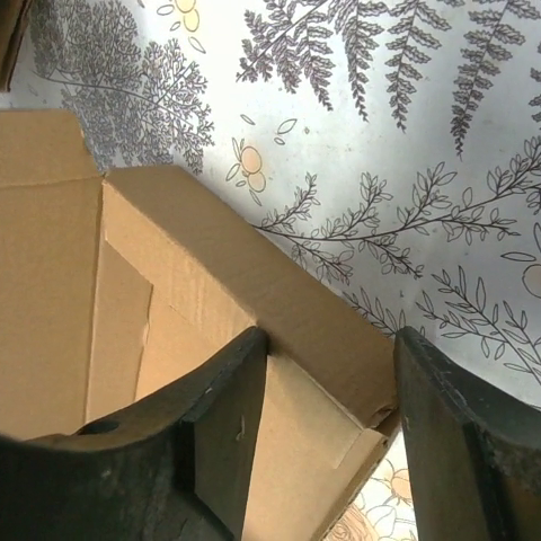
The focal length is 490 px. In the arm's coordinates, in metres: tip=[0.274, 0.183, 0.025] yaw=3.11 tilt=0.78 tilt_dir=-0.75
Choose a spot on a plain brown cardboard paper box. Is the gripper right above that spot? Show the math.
Plain brown cardboard paper box: at (27, 321)
Where the gripper would land: (334, 332)
Offset right in the image ≈ -0.119 m
Offset up in the image ≈ -0.014 m, after correcting for the viewing angle (in raw pixels, the point is above the landing spot)
Image right, in the arm's axes = (cos(yaw), sin(yaw)) = (cos(3.11), sin(3.11)) = (-1.000, 0.032)
Image up, in the arm's axes = (-sin(yaw), cos(yaw)) = (-0.032, -1.000)
Move = offset right × image right + offset up × image up = -0.119 × (-1.000, 0.032) + (-0.014) × (-0.032, -1.000) = (0.119, 0.010) m
Target = tip + move = (0.274, 0.183) + (0.119, 0.010) = (0.393, 0.193) m
Distance to move = √(0.119² + 0.010²) = 0.119 m
Lined up (within 0.02 m)? 0.119 ≥ 0.02, so no
